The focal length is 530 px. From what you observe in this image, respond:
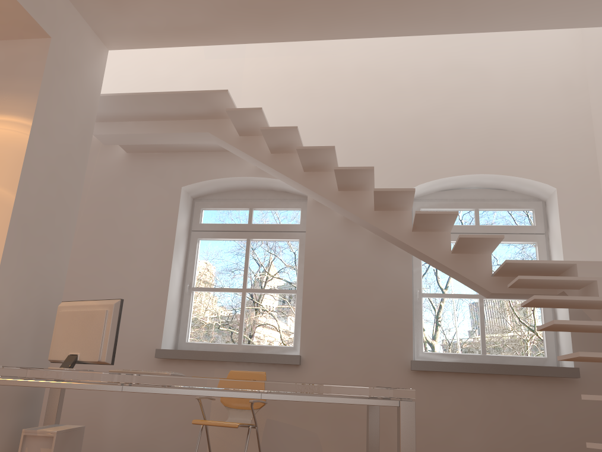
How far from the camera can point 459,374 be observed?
4.46 metres

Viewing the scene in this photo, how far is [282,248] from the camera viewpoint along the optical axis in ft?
23.7

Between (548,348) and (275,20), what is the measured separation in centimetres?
366

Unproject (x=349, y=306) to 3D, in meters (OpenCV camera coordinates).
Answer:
(0.44, 0.73, 4.77)

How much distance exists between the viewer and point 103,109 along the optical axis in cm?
471

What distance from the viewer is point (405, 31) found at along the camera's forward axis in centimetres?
406

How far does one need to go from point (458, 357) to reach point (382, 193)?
6.21 ft

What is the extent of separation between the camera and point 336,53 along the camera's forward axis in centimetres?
559

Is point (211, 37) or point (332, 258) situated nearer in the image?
point (211, 37)

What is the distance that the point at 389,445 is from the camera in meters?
4.37

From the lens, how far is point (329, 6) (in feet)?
12.6

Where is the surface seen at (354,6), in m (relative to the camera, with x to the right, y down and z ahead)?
(0.39, -1.59, 3.83)

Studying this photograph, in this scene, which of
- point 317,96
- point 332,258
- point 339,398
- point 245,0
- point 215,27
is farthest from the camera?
point 317,96

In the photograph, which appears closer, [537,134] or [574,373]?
[574,373]

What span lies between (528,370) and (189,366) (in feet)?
9.59

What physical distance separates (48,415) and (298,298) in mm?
2420

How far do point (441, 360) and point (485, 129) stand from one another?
2.24 m

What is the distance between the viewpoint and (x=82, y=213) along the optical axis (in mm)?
5442

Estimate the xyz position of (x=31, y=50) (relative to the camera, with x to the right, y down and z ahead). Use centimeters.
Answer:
(-190, -124, 370)

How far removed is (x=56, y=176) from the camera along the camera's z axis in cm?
378

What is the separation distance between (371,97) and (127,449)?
160 inches

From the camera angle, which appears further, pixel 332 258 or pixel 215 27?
pixel 332 258

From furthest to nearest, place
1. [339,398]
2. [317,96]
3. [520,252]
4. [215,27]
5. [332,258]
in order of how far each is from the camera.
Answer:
[520,252], [317,96], [332,258], [215,27], [339,398]
